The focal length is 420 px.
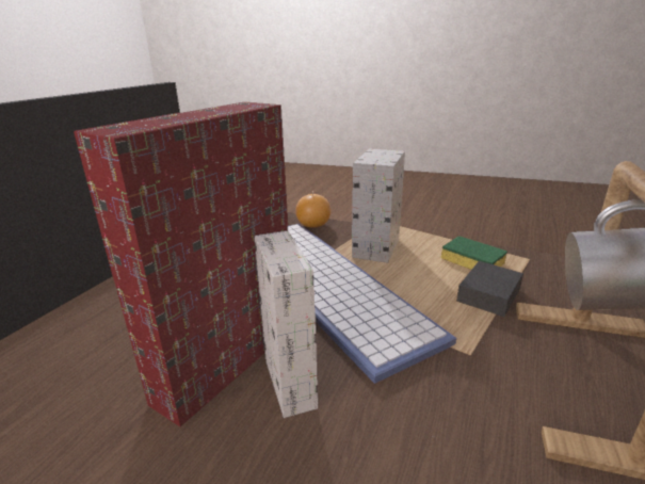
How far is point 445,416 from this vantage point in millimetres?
442

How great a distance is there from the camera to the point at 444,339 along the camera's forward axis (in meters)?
0.530

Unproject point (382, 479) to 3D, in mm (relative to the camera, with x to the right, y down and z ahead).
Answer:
(54, 215, 380)

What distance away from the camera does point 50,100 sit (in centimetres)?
72.3

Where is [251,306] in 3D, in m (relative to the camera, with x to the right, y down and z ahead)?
(-0.083, 0.075, 0.488)

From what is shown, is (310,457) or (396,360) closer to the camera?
(310,457)

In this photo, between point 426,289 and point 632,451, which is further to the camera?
point 426,289

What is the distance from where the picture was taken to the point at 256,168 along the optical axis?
1.450ft

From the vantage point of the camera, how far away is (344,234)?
0.859m

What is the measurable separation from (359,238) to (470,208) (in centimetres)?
213.1

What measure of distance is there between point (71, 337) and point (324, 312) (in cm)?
34.4

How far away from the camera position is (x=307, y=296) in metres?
0.389

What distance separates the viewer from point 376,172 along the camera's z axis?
677 mm

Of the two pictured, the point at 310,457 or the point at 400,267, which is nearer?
the point at 310,457

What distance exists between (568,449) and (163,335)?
1.284 feet

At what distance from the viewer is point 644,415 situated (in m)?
0.363

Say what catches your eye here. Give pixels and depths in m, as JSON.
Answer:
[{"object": "keyboard", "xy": [367, 313], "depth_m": 0.577}, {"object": "sponge", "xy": [471, 253], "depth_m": 0.714}, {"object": "box", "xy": [489, 288], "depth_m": 0.605}]

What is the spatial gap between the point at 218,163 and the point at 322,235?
0.474 metres
